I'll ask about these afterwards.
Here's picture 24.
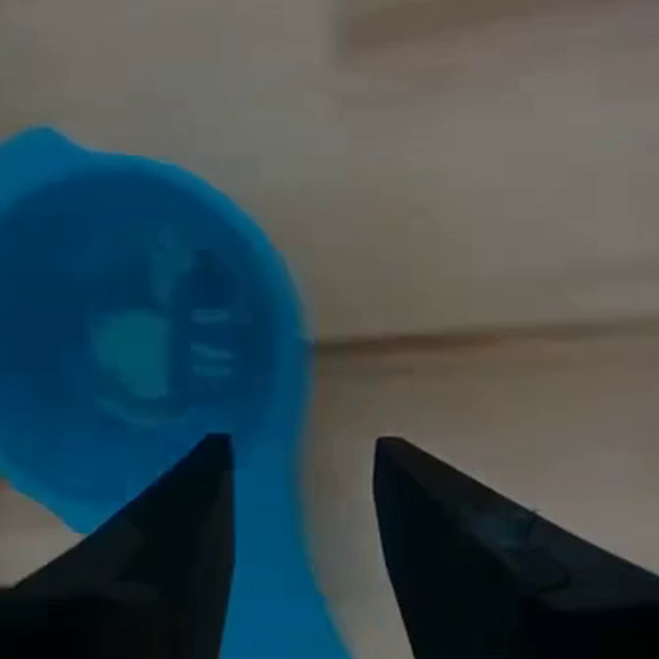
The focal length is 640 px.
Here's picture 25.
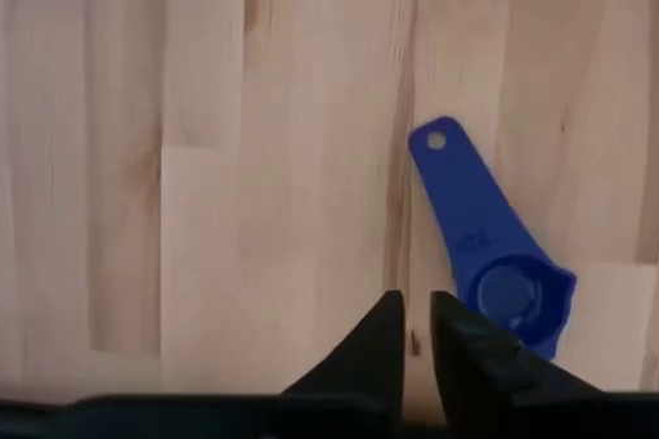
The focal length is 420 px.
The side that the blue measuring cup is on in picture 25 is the right.
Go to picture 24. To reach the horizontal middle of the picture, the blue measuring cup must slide right.
